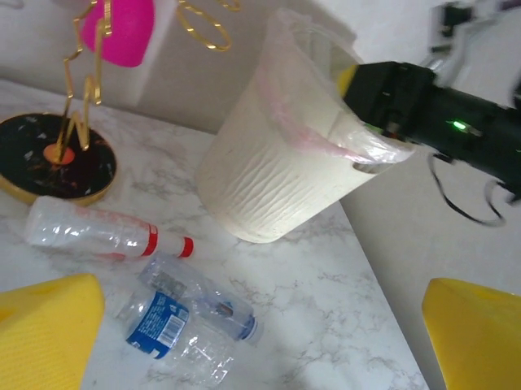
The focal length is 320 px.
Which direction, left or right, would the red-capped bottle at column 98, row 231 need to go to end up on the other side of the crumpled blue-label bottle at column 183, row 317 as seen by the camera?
right
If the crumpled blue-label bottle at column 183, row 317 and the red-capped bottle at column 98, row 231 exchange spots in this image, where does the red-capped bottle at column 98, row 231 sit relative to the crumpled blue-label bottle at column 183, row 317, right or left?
right
